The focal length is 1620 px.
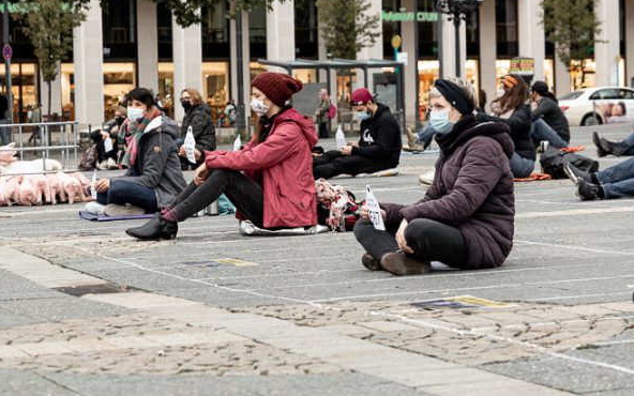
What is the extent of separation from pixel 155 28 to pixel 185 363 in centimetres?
6609

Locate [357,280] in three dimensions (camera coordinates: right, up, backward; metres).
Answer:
(0.26, -0.54, -10.56)

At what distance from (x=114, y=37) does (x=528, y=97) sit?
51406 mm

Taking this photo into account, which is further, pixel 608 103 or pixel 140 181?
pixel 608 103

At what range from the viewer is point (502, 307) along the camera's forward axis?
29.4 ft

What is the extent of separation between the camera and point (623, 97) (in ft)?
191

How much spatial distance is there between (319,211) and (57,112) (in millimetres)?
56348

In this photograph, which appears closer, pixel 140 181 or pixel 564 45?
pixel 140 181

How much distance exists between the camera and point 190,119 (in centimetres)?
2320

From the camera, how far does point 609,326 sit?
8.12 meters

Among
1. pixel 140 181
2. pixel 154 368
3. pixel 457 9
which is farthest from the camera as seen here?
pixel 457 9

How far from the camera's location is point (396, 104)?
4565 centimetres

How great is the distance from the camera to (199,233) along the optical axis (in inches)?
580

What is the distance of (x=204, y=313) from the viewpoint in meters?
8.97

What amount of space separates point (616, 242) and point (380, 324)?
198 inches

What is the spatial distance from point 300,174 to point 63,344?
6.19m

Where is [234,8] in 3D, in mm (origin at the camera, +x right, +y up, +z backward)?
(-2075, 4753, -40379)

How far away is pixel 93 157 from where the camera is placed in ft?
98.4

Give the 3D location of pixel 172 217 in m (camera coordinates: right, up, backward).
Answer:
(-1.23, -0.17, -13.78)

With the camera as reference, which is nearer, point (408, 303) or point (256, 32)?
point (408, 303)

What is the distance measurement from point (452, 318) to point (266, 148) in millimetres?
5087

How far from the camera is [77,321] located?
8.73 meters

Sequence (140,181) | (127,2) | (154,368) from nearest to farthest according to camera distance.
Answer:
(154,368)
(140,181)
(127,2)
